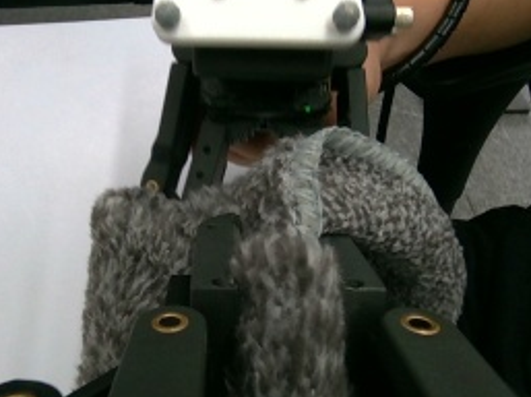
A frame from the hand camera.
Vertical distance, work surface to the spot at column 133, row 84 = 0.000 meters
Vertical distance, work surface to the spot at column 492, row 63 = 0.029 meters
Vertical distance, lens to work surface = 0.262 meters
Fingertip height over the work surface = 0.164 meters
